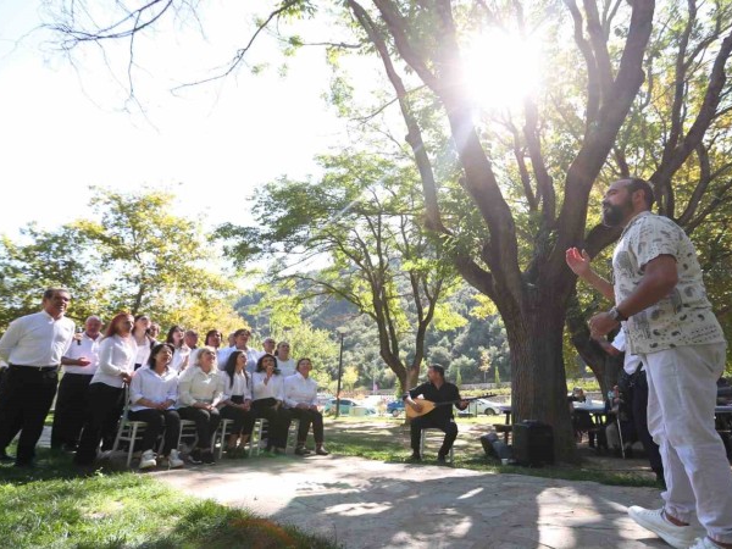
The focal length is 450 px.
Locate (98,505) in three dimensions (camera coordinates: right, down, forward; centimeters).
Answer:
(-201, 175, 359)

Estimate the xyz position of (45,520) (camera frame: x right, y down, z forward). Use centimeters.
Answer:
(-209, 161, 314)

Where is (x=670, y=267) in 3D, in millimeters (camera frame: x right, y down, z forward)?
(1614, -36, 2288)

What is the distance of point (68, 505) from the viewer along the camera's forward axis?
3487mm

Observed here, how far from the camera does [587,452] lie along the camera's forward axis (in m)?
10.1

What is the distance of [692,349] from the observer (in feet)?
7.39

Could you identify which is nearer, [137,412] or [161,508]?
[161,508]

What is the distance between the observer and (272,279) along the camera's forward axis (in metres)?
19.4

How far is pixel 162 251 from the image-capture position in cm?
2273

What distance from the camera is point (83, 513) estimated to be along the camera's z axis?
134 inches

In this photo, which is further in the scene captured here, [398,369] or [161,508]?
[398,369]

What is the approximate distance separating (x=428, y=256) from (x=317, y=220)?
219 inches

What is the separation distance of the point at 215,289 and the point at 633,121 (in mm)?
20009

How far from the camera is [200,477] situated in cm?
523

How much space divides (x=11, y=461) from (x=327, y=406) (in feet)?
150

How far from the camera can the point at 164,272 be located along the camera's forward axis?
22484 millimetres

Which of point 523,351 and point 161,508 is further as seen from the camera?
point 523,351

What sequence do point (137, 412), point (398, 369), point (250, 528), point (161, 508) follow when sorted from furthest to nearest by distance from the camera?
point (398, 369) → point (137, 412) → point (161, 508) → point (250, 528)

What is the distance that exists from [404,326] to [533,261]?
51.0ft

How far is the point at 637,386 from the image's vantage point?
501 cm

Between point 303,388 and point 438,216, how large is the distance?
13.0 ft

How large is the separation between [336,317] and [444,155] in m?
12.0

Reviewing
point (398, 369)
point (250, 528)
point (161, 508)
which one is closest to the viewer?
point (250, 528)
